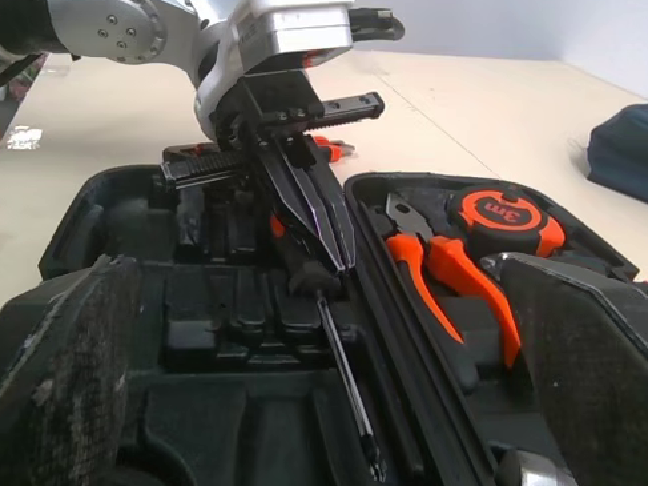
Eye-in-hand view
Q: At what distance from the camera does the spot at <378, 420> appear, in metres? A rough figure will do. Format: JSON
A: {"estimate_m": 0.19}
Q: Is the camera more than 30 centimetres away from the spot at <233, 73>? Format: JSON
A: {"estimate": false}
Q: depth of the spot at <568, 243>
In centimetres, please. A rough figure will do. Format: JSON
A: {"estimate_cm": 31}
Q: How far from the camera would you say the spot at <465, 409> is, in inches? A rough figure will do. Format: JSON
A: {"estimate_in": 7}
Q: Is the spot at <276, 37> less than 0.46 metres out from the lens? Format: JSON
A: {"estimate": true}
